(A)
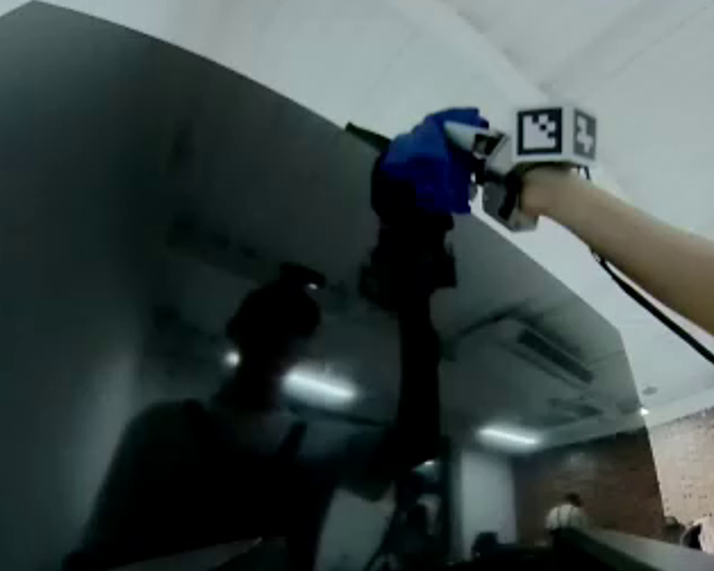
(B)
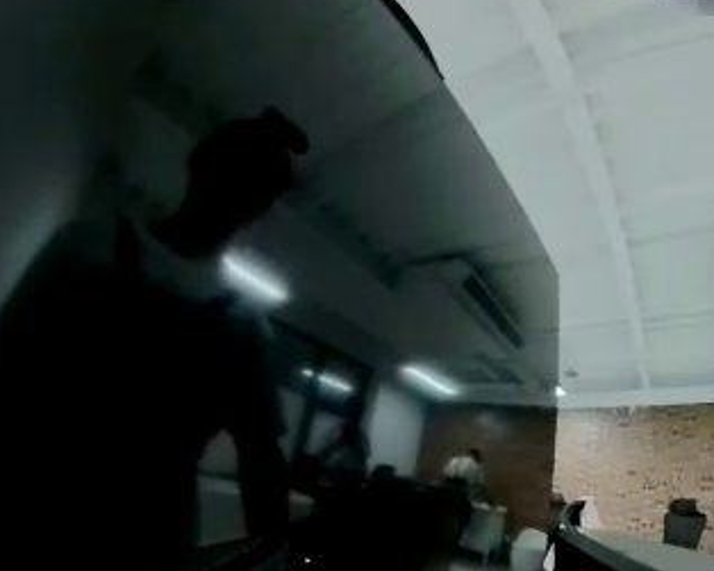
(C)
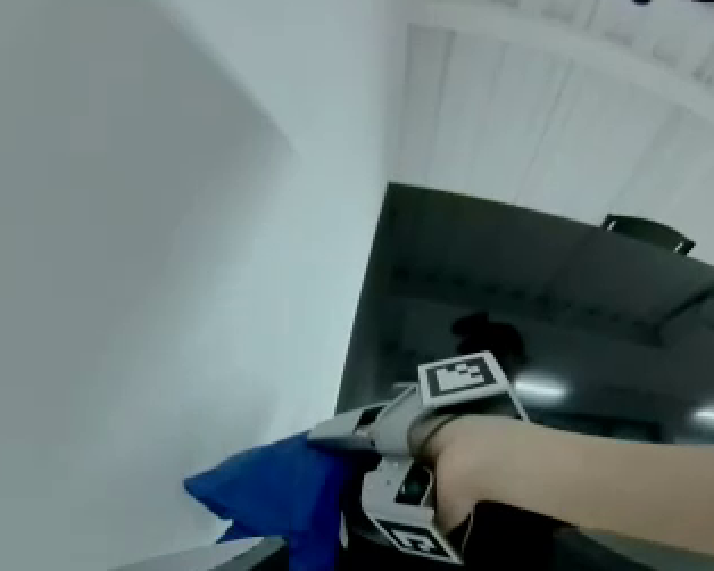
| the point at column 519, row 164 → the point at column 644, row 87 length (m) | 0.8 |
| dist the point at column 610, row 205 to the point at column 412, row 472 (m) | 2.2 |
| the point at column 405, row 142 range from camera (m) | 1.9 |
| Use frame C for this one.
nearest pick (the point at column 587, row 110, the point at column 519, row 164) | point at column 587, row 110 |
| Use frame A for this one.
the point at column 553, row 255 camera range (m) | 2.2 |
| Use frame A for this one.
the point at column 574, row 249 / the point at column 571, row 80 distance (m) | 1.2 |
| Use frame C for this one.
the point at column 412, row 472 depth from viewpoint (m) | 0.2 |
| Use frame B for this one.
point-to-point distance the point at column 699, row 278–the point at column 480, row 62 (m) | 2.4 |
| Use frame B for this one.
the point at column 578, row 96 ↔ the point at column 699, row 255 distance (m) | 1.7 |
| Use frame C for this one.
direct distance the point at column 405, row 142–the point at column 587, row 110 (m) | 0.9 |
